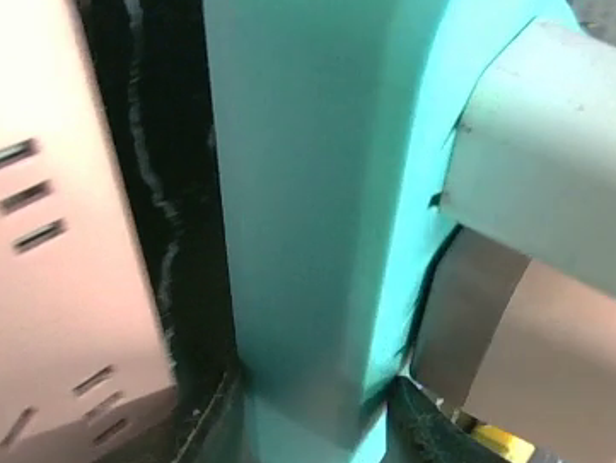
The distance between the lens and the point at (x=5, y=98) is 9.0 cm.
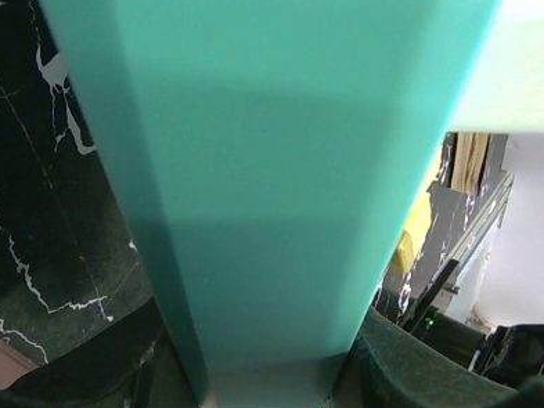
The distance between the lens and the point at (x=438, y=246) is 53.1 cm.
